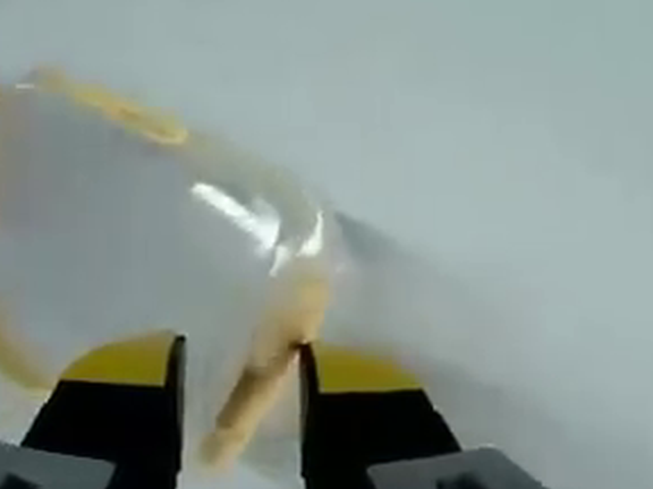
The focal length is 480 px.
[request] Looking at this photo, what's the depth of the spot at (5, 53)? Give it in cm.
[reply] Depth: 29.8 cm.
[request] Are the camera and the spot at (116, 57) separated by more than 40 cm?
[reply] no
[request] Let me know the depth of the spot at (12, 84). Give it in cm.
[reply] That's 28.4 cm.
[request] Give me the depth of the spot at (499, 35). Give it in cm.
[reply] The camera is 19.8 cm from the spot at (499, 35).
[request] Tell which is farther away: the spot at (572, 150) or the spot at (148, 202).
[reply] I'd go with the spot at (148, 202).
